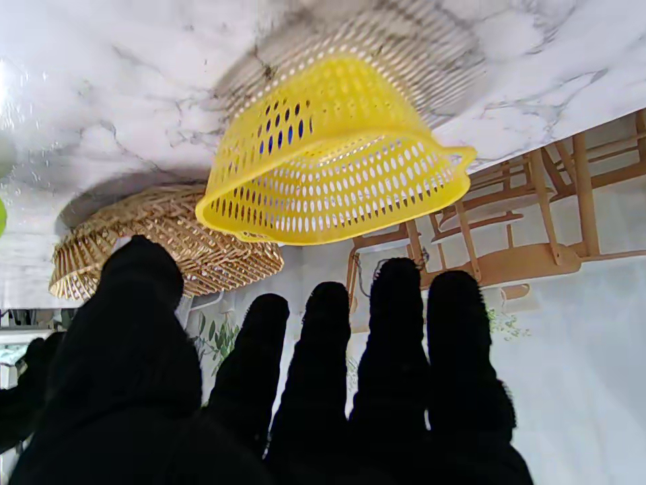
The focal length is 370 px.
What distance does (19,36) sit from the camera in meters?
0.170

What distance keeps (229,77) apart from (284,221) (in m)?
0.135

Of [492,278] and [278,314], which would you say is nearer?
[278,314]

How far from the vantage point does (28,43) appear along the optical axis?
175 millimetres

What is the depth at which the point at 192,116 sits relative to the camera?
25.1 cm

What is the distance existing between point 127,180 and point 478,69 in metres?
0.292

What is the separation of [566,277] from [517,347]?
0.131 metres

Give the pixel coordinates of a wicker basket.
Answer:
(164, 234)

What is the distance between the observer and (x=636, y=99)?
31.9cm

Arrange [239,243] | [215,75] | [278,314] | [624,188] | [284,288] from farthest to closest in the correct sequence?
[284,288]
[624,188]
[239,243]
[215,75]
[278,314]

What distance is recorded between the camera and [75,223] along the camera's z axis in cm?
39.7

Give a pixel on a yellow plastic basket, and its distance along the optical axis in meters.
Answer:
[332, 169], 0.334 meters

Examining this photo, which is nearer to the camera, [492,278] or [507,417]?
[507,417]

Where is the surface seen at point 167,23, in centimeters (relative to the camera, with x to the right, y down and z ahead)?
(-7.7, -10.7, 17.9)

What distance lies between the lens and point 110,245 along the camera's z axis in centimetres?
31.3

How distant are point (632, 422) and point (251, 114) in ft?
2.033

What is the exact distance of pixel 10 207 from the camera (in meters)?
0.335

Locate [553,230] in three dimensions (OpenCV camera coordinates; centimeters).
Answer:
(37.1, -1.8, 62.2)

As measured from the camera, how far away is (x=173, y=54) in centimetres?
19.8
